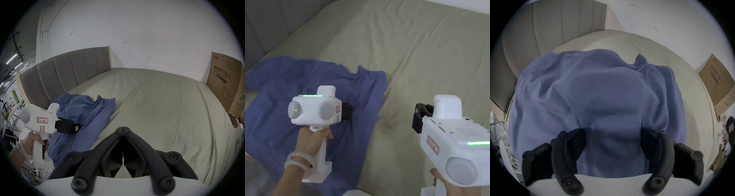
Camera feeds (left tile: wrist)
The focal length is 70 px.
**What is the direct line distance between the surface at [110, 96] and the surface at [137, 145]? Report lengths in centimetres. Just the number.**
36.5

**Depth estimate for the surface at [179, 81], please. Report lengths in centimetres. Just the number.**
54.6

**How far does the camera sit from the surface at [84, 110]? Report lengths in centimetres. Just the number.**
30.7

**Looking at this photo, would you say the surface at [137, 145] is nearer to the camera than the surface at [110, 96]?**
Yes

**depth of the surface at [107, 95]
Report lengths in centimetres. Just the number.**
42.3

